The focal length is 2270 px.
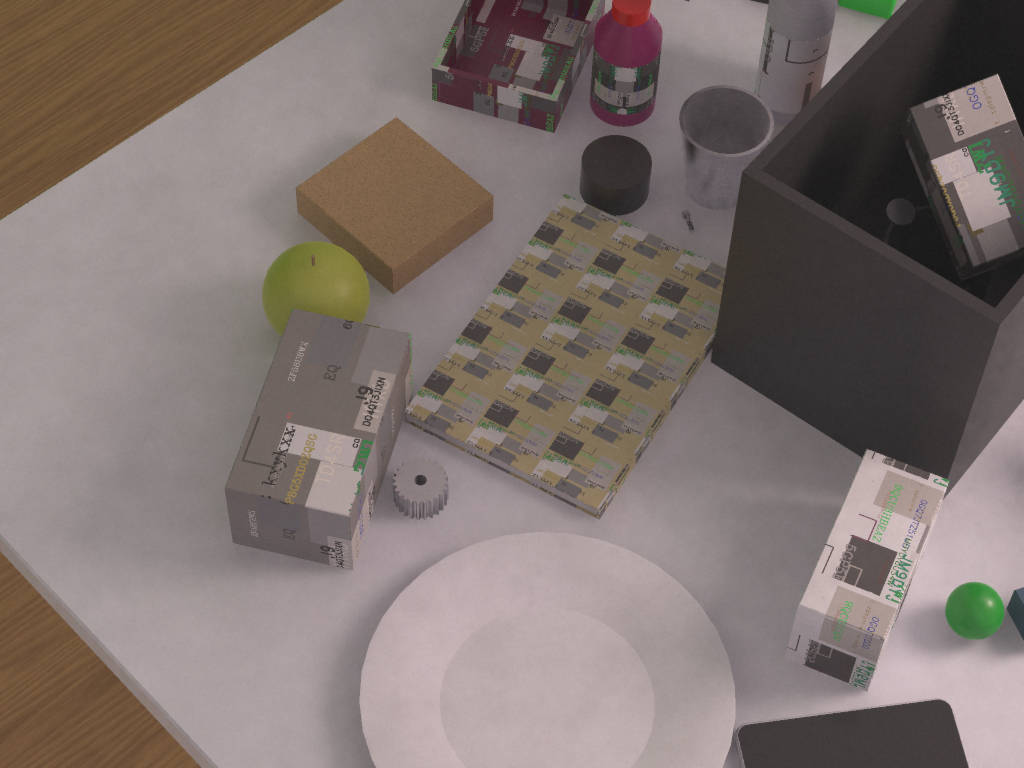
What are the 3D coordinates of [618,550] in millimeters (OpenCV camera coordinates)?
(74, 116, 1577)

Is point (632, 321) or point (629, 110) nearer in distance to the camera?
point (632, 321)

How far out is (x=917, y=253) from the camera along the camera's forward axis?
1.69 metres

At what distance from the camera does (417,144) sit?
69.43 inches

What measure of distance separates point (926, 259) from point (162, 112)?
46.80 inches

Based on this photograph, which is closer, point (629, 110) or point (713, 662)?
point (713, 662)

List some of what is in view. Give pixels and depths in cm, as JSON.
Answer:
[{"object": "coin", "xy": [900, 212], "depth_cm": 163.8}, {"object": "box", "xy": [971, 173], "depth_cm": 154.3}]

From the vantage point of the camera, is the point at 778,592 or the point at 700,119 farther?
the point at 700,119

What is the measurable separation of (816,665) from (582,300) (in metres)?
0.34

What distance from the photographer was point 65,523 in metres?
1.60

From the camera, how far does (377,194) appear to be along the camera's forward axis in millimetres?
1734

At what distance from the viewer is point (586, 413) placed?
164.6 centimetres

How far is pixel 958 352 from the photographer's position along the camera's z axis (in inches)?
58.64

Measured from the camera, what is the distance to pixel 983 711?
5.025 ft

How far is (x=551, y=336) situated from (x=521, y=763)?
13.48 inches

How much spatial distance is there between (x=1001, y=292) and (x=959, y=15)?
0.696ft

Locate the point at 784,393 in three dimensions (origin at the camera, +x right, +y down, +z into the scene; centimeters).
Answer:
(19.9, 0.7, 165.5)

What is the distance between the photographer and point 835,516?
1.62 metres
